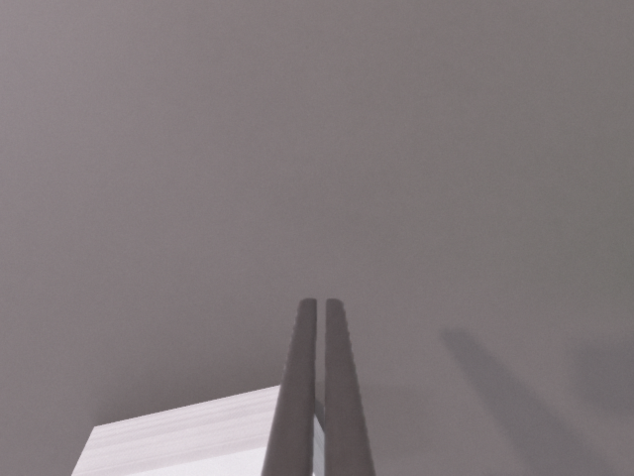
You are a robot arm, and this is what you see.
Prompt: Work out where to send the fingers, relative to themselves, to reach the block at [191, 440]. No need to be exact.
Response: 3 inches left, 5 inches down and 2 inches forward

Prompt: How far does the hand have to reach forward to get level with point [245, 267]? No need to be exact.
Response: ~3 inches

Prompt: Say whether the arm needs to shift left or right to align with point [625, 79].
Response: right

